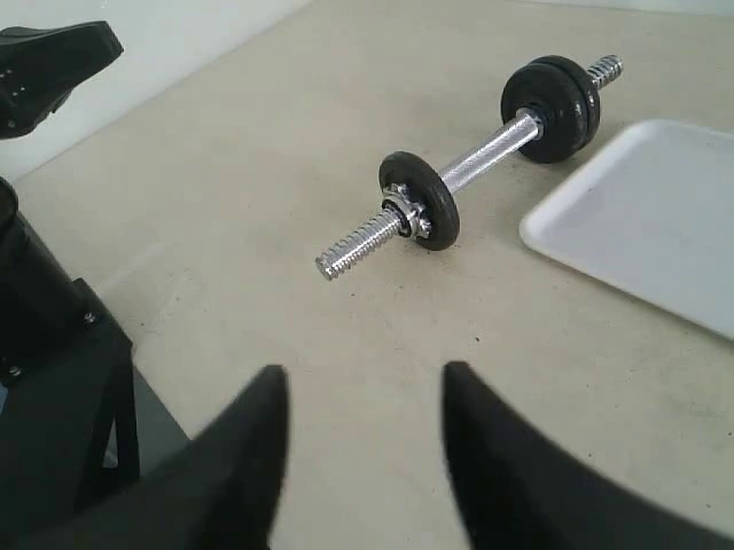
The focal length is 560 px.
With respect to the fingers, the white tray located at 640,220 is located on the right.
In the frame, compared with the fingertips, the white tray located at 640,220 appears higher.
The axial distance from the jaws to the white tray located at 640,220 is 32.8 cm.
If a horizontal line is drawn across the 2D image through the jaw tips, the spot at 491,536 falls below it.
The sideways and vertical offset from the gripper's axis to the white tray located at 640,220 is 22.0 cm right and 6.1 cm down.
